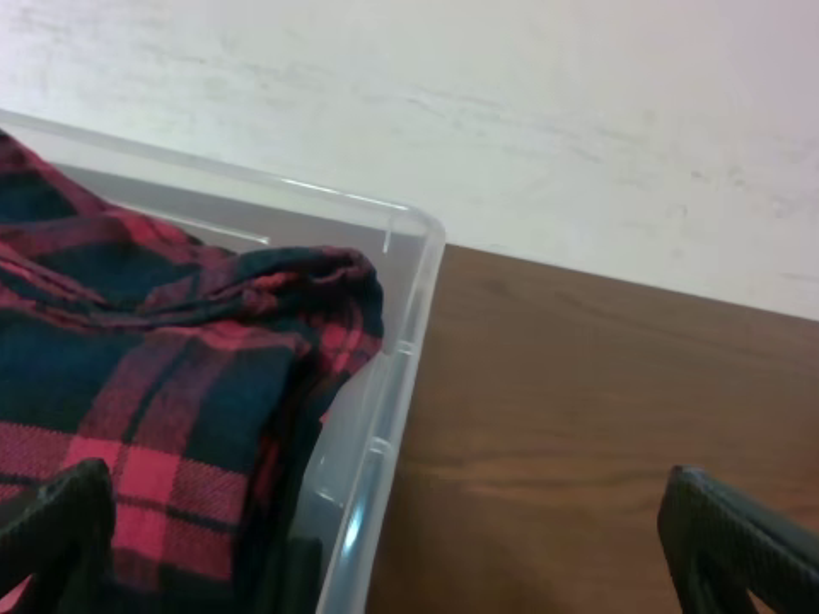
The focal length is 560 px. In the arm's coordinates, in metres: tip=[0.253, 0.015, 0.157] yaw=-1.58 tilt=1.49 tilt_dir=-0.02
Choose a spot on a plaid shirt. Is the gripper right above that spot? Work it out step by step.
Plaid shirt: pixel (52, 341)
Going straight down, the gripper lands: below the picture
Offset right in the picture ≈ -0.099 m
Offset up in the picture ≈ 0.073 m
Picture right, in the arm's axes = (cos(yaw), sin(yaw)) = (cos(-1.58), sin(-1.58)) = (-0.009, -1.000)
Picture up, in the arm's axes = (-sin(yaw), cos(yaw)) = (1.000, -0.009)
Move = offset right · picture right + offset up · picture up = -0.099 · (-0.009, -1.000) + 0.073 · (1.000, -0.009) = (0.074, 0.098) m
Goal = tip + move = (0.253, 0.015) + (0.074, 0.098) = (0.327, 0.113) m
Distance to move = √(0.074² + 0.098²) = 0.123 m
Lined up (within 0.02 m)? 0.123 ≥ 0.02, so no
